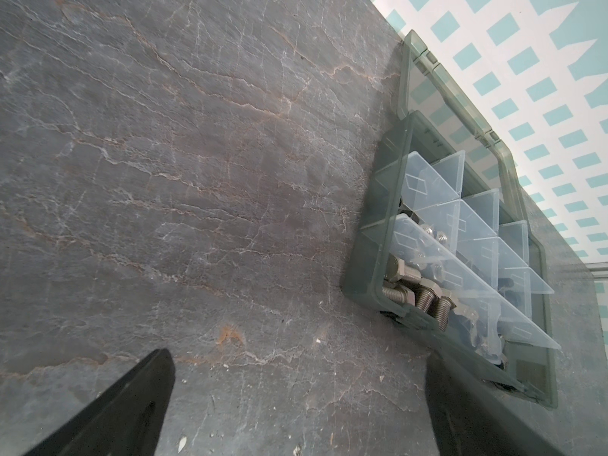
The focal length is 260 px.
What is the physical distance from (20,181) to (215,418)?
0.170 metres

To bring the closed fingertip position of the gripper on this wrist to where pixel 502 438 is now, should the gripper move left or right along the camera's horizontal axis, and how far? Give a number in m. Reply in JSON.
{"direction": "right", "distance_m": 0.052}

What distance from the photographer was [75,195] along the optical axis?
14.4cm

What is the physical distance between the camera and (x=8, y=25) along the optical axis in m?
0.141

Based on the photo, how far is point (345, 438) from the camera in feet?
0.681

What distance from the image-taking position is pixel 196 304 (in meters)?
0.168

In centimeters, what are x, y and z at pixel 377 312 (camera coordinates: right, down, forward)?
(7.1, 7.6, 25.2)

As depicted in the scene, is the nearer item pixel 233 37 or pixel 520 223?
pixel 233 37

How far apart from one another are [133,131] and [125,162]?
22 mm

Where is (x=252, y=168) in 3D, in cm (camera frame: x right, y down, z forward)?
(-4.3, -4.7, 20.9)

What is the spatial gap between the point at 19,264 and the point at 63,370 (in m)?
0.056

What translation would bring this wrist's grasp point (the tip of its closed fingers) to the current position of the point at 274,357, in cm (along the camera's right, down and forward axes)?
(-1.8, 4.1, 9.4)

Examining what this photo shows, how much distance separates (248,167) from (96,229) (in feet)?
0.360

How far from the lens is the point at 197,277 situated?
17.1 centimetres

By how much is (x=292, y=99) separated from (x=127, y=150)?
15.2 cm

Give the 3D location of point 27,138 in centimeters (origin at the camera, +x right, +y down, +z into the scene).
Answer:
(-15.7, -4.7, 13.7)

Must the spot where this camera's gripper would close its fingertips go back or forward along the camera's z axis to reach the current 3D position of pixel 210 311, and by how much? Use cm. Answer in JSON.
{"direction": "forward", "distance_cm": 7.6}

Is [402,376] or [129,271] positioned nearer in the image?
[129,271]

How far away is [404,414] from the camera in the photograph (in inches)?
9.63

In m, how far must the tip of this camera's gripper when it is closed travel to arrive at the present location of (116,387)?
0.056

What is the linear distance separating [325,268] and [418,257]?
0.309 feet

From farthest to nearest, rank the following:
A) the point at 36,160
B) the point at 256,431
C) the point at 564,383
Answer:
the point at 564,383 → the point at 256,431 → the point at 36,160

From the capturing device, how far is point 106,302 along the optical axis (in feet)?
0.470

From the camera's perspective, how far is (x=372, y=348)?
23.9 cm

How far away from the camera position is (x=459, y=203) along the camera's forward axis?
0.258 metres

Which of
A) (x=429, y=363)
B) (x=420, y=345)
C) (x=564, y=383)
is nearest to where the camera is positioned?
(x=429, y=363)

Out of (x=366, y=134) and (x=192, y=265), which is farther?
(x=366, y=134)
